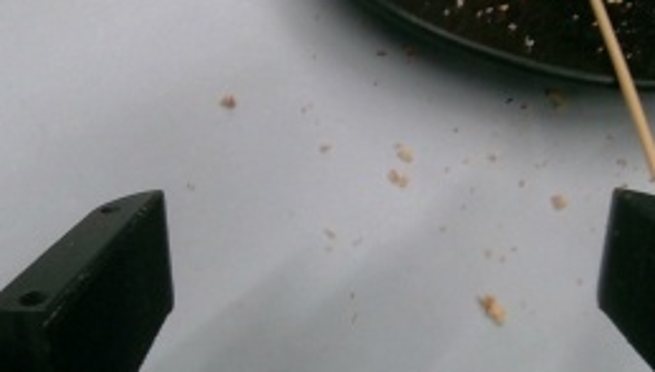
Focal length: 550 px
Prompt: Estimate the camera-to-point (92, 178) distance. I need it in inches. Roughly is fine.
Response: approximately 6 inches

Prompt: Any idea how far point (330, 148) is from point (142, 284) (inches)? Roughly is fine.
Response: approximately 3 inches

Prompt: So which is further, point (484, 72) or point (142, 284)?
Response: point (484, 72)

